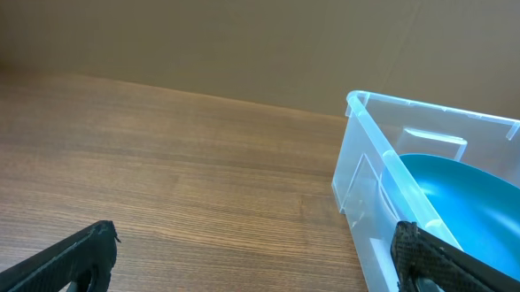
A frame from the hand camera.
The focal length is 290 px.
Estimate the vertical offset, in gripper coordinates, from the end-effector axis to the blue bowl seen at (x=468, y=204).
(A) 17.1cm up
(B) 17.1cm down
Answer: (B)
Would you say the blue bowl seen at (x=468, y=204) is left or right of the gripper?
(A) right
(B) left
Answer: (A)
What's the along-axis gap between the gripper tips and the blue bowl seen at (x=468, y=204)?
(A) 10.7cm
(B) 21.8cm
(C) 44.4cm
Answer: (B)
